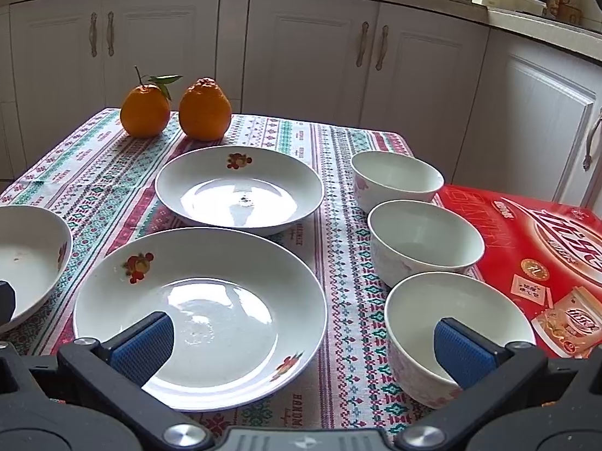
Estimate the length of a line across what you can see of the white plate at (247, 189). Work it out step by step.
Physical span ≈ 18.1 cm
Edge pixels: (157, 175), (321, 201)
Span in pixels = sqrt((321 - 157)^2 + (201 - 175)^2) = 166 px
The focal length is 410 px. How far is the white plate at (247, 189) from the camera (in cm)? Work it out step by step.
Depth = focal length * physical span / span in pixels = 410 * 18.1 / 166 = 44.7 cm
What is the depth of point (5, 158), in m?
1.225
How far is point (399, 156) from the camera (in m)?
0.495
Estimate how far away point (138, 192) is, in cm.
44.1
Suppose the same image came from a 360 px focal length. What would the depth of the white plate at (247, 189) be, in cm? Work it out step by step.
Depth = focal length * physical span / span in pixels = 360 * 18.1 / 166 = 39.3 cm
